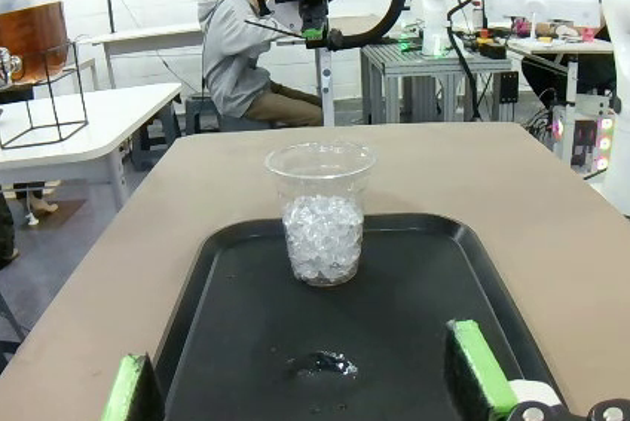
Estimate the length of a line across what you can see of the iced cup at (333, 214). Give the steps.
Actual size ≈ 12.6 cm
Edge pixels: (316, 143), (349, 279)
Apparent size = √((349 - 316)² + (279 - 143)²) = 140 px
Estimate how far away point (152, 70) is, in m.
3.61
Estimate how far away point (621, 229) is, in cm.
49.8
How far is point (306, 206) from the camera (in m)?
0.41
